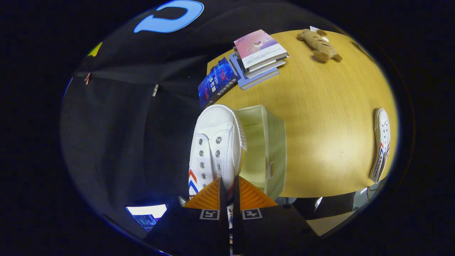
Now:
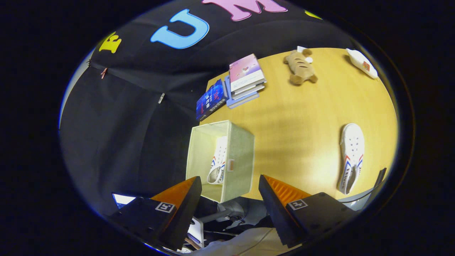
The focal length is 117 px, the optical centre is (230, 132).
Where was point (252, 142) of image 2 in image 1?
[283, 128]
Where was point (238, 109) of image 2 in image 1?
[255, 90]
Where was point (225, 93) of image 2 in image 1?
[234, 72]
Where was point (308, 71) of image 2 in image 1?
[331, 50]
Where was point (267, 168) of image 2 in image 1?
[303, 160]
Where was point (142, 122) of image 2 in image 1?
[138, 121]
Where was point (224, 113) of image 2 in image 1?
[237, 96]
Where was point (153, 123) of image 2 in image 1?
[150, 119]
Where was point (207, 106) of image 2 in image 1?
[213, 89]
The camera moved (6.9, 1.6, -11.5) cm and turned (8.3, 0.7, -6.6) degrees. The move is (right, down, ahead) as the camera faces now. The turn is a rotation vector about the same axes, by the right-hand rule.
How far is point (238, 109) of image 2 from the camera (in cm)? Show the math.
Same point in image 1: (255, 90)
Lens distortion: too large to triangulate
Depth by eye ≈ 55.9 cm
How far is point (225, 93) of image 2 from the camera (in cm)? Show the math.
Same point in image 1: (234, 72)
Lens distortion: too large to triangulate
Depth by eye ≈ 56.4 cm
